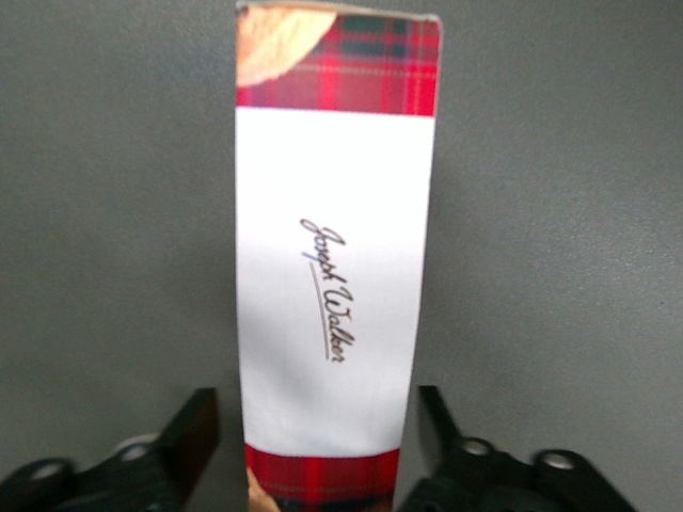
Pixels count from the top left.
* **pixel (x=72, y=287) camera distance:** 174 millimetres
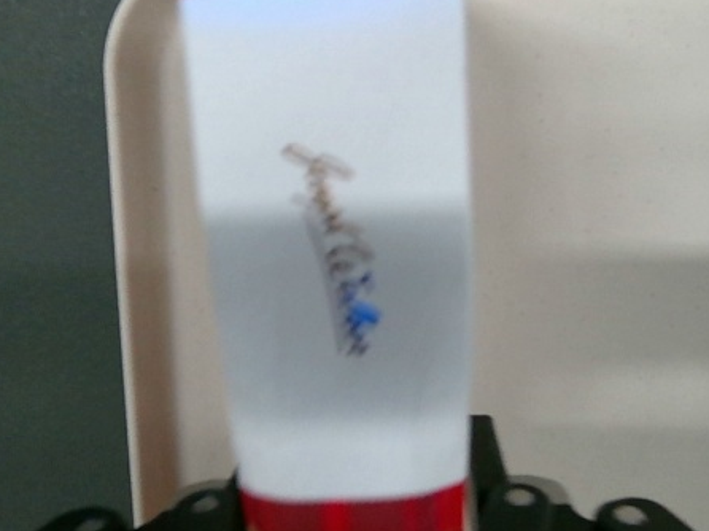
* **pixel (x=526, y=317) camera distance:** 174 millimetres
